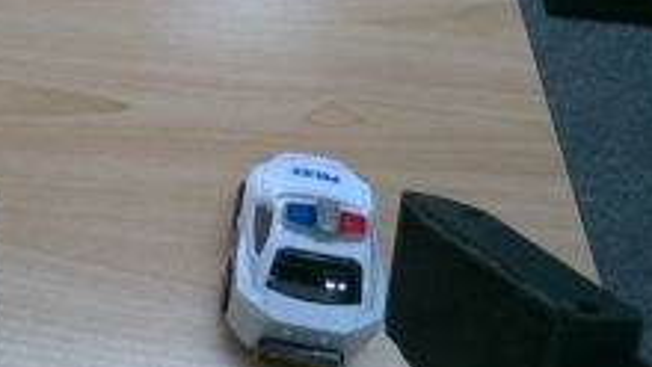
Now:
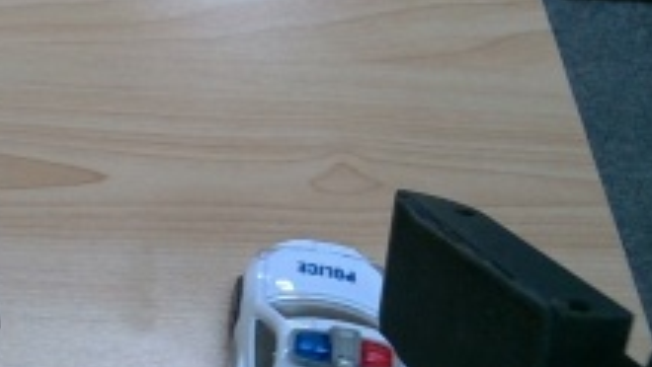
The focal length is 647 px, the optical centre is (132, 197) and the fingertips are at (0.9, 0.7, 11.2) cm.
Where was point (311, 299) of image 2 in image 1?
[302, 192]
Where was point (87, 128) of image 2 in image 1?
[112, 68]
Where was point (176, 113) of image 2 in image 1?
[189, 58]
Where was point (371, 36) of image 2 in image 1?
[361, 2]
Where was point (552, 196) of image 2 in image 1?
[511, 134]
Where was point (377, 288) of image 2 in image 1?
[359, 192]
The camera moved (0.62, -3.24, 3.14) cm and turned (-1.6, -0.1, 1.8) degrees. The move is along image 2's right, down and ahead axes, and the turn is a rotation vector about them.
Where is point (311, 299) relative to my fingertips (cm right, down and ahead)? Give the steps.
Match in image 1: (302, 192)
Lens distortion: small
With the camera's turn undone = (302, 192) rotated by (1.6, 0.1, -1.8) degrees = (303, 169)
Shift in y = 169 - 299 = -130 px
Pixels from centre = 169 - 197 = -28 px
Depth = (focal length * move down - pixels from centre * move ahead) / shift = (647 * (-3.24) - (-28) * 3.14) / (-130) = (-2096.28 - (-87.92)) / (-130) = -2008.36 / (-130) = 15.4 cm
Right of the camera = (x - centre x) * depth / focal length = (311 - 132) * 15.4 / 647 = 4.3 cm
Down from the camera = (y - centre y) * depth / focal length = (299 - 197) * 15.4 / 647 = 2.4 cm
Offset = (right, down, depth) - fingertips = (4.3, 2.4, 15.4) - (0.9, 0.7, 11.2) = (3.4, 1.7, 4.2) cm
Between the fingers? no
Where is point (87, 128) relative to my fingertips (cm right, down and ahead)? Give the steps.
Match in image 1: (112, 68)
Lens distortion: small
With the camera's turn undone = (112, 68) rotated by (1.6, 0.1, -1.8) degrees = (109, 50)
Shift in y = 50 - 128 = -78 px
Pixels from centre = 50 - 197 = -147 px
Depth = (focal length * move down - pixels from centre * move ahead) / shift = (647 * (-3.24) - (-147) * 3.14) / (-78) = (-2096.28 - (-461.58)) / (-78) = -1634.7 / (-78) = 21.0 cm
Right of the camera = (x - centre x) * depth / focal length = (87 - 132) * 21.0 / 647 = -1.5 cm
Down from the camera = (y - centre y) * depth / focal length = (128 - 197) * 21.0 / 647 = -2.2 cm
Offset = (right, down, depth) - fingertips = (-1.5, -2.2, 21.0) - (0.9, 0.7, 11.2) = (-2.4, -2.9, 9.8) cm
Between the fingers? no
